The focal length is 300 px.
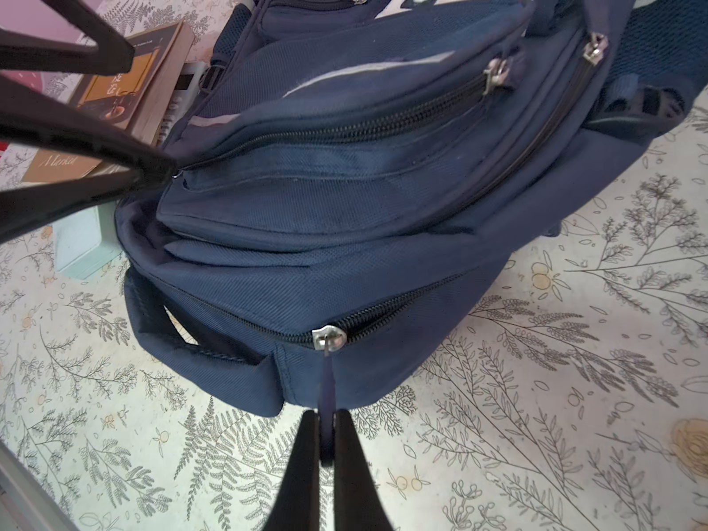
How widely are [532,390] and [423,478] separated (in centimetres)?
8.5

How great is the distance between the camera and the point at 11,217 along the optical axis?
0.297ft

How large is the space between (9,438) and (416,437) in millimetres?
391

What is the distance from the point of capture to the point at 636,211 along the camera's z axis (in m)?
0.211

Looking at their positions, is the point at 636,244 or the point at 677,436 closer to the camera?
the point at 677,436

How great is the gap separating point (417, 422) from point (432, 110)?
6.90 inches

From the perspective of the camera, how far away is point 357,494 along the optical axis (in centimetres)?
6.3

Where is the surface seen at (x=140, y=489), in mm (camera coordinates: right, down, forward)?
(-171, 168, 227)

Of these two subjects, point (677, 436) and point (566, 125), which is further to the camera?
point (677, 436)

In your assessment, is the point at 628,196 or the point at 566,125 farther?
the point at 628,196

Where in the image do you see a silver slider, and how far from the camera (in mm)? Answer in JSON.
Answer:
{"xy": [329, 339], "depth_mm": 108}

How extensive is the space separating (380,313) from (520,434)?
138mm

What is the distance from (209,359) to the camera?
0.147 meters

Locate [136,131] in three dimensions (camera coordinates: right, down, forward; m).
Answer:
(-0.219, -0.127, 0.279)

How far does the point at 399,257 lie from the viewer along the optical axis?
0.349 feet

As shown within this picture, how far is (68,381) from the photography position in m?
0.272

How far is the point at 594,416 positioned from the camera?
185mm

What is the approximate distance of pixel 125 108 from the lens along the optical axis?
0.956 ft
